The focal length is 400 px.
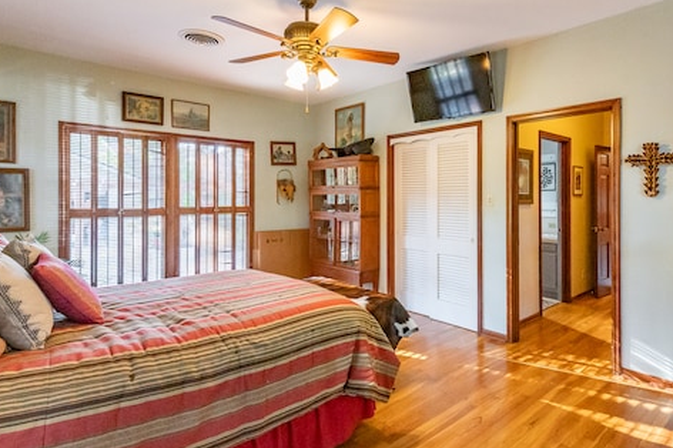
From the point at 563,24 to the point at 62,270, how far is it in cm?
363

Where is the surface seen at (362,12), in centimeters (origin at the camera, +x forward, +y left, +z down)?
(283, -19, -148)

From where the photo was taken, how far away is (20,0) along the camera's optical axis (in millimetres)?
2699

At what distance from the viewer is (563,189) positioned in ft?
15.8

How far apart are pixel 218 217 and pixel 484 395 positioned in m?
3.41

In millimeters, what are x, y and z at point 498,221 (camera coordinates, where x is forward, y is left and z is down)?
(3673, -1491, -18)

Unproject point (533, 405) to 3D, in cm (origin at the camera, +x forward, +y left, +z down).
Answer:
(247, -124, 114)

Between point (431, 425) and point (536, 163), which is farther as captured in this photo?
point (536, 163)

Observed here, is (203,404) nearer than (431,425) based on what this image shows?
Yes

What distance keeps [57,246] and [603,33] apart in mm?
4911

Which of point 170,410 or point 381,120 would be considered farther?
point 381,120

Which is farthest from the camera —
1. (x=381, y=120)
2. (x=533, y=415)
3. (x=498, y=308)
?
(x=381, y=120)

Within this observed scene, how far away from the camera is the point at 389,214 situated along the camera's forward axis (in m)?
4.67

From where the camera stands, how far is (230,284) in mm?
2547

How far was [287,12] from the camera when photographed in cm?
284

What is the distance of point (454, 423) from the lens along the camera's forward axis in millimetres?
2293

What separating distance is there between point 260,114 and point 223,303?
11.3 feet

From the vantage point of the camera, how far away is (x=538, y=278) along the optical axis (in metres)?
4.29

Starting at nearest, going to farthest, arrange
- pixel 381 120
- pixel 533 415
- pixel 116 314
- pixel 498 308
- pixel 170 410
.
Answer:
pixel 170 410 → pixel 116 314 → pixel 533 415 → pixel 498 308 → pixel 381 120

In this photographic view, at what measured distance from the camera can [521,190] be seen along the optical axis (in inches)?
160

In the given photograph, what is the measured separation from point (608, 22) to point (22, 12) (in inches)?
164

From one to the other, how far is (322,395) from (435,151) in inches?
117

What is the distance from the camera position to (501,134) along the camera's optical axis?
3.61 metres
